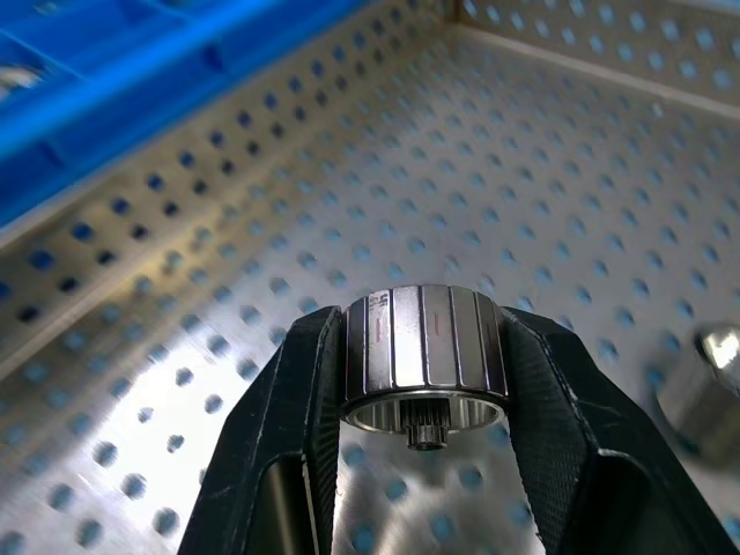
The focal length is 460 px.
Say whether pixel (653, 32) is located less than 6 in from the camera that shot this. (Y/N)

N

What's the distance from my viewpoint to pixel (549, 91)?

9.0 in

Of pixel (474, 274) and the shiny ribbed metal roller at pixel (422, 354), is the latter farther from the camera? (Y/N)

N

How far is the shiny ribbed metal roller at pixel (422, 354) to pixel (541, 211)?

5.1 in

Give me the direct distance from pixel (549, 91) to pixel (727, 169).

3.4 in

